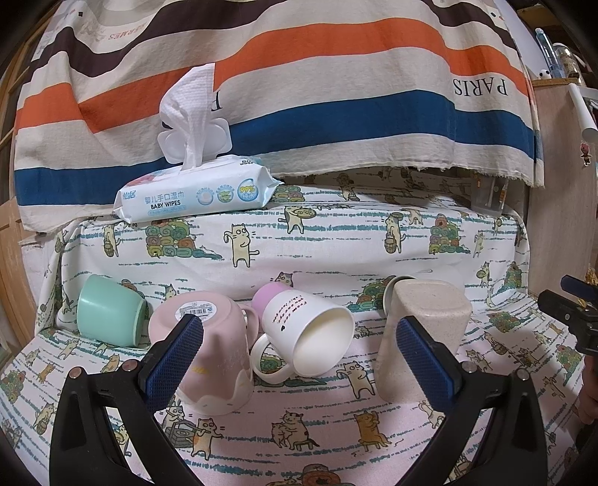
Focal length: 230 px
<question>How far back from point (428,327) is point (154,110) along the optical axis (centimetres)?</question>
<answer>10.8</answer>
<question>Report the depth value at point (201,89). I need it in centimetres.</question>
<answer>21.3</answer>
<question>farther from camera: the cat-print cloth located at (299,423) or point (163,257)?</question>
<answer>point (163,257)</answer>
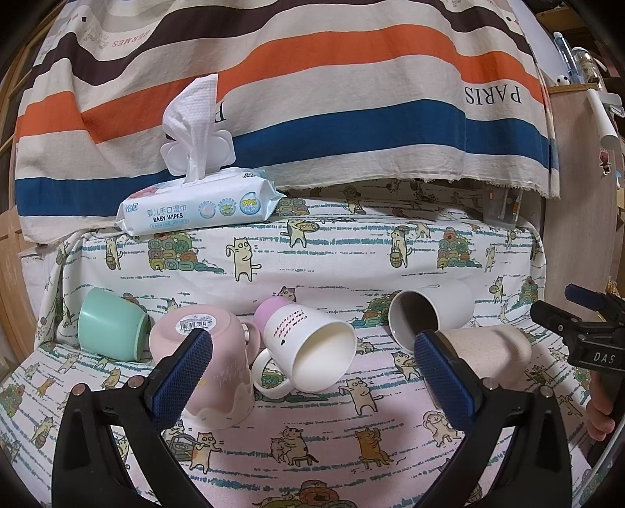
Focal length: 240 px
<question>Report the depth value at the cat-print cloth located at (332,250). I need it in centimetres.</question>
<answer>28.9</answer>
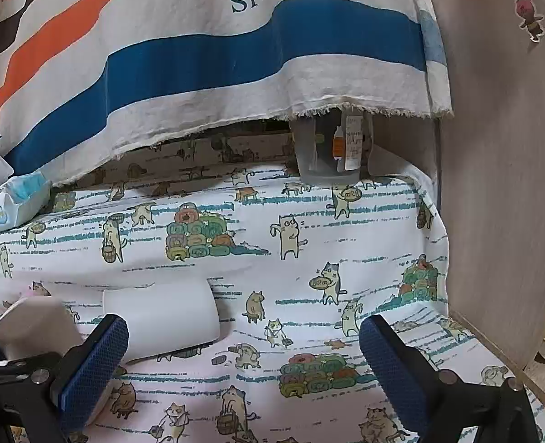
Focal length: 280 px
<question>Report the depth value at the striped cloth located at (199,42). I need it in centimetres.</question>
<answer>24.9</answer>
